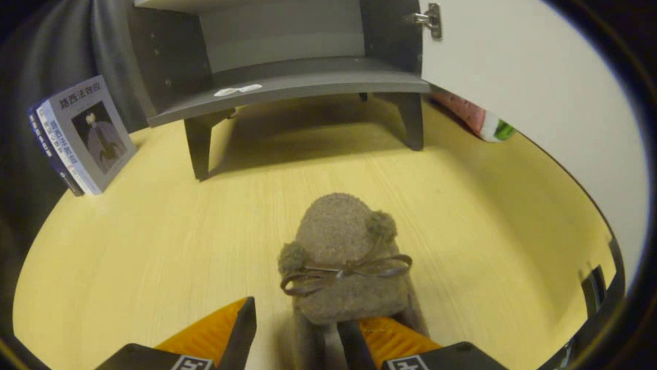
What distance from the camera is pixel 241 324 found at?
0.10 metres

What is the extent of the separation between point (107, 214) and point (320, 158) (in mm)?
354

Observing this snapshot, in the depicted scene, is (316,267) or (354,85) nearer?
(316,267)

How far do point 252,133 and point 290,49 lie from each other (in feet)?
0.83

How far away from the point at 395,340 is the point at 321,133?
1.201ft

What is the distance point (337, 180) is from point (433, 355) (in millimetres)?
253

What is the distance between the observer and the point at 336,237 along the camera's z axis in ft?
0.48

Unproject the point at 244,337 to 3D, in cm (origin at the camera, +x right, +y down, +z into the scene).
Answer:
(-4.1, 8.8, 9.3)

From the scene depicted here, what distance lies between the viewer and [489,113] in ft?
1.11

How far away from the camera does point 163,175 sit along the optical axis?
329 mm

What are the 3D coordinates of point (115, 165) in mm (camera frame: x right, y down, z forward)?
(-423, -61, 343)

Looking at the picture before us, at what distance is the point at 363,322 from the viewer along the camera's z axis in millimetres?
105

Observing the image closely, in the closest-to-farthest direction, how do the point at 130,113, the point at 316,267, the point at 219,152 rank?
the point at 316,267, the point at 219,152, the point at 130,113

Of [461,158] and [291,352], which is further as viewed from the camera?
[461,158]

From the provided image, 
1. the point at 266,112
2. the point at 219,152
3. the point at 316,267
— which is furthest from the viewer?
the point at 266,112

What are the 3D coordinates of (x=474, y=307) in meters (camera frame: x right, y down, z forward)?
(0.137, 0.120, 0.161)

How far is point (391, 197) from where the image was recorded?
0.27m

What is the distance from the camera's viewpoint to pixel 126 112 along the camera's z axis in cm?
54.7

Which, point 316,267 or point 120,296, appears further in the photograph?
point 120,296

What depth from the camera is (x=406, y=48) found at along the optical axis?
11.89 inches

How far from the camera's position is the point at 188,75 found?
297 millimetres

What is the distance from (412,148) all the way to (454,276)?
0.758 ft

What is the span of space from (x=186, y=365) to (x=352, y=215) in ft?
0.45
